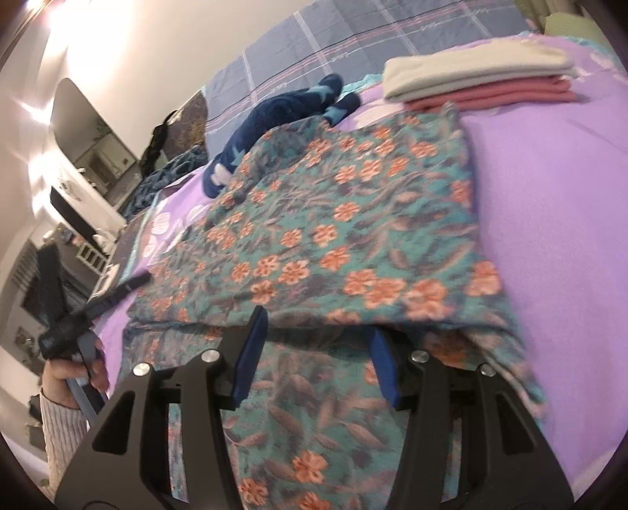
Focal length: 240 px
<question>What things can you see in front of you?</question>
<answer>Bed, floral cloth, folded fabrics, dark blue garment, mirror, person's hand, another gripper</answer>
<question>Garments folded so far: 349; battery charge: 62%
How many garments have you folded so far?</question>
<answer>You have folded 349 garments so far.</answer>
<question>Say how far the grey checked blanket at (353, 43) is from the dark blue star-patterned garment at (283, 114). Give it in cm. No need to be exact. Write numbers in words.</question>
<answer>sixty-seven centimetres</answer>
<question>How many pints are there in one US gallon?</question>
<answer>8 pints</answer>
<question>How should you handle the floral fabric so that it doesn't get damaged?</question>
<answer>Grip its edge gently and lift slowly so the fabric doesn't snag or stretch.</answer>
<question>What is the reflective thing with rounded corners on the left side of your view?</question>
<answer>A mirror</answer>
